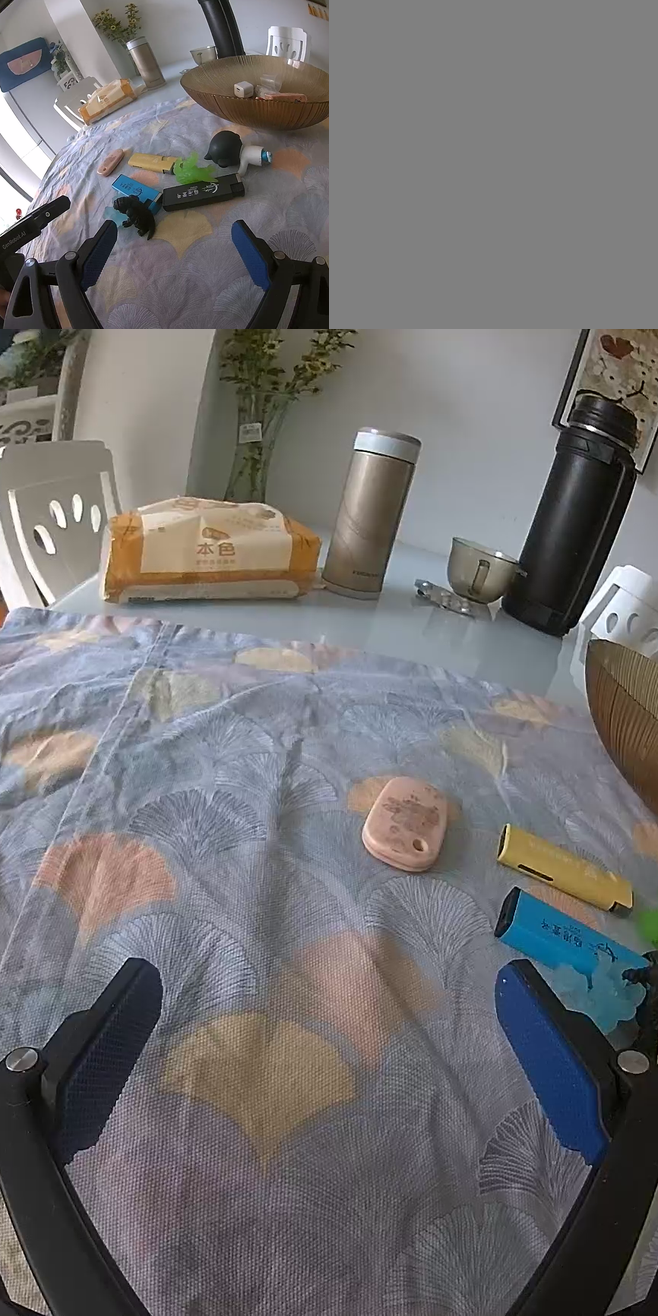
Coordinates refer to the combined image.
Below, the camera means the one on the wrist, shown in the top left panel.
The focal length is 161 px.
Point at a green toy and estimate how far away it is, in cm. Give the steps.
Location: (192, 171)
Edges: (173, 169), (212, 166)
Size in pixels = √((212 - 173)² + (169 - 166)²) = 39 px
Real size ≈ 4.1 cm
Distance from the camera = focal length · real size / size in pixels = 161 · 4.1 / 39 = 16.9 cm
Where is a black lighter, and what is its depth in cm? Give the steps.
Location: (202, 193)
Edges: (162, 201), (242, 184)
Size in pixels = √((242 - 162)² + (201 - 184)²) = 82 px
Real size ≈ 8.1 cm
Distance from the camera = focal length · real size / size in pixels = 161 · 8.1 / 82 = 15.9 cm
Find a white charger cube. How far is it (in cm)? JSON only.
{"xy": [244, 90], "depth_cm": 23.7}
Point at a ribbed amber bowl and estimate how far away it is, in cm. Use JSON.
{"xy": [262, 114], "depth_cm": 13.0}
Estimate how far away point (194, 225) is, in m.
0.146
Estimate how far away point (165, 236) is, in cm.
14.8
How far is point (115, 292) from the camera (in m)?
0.122
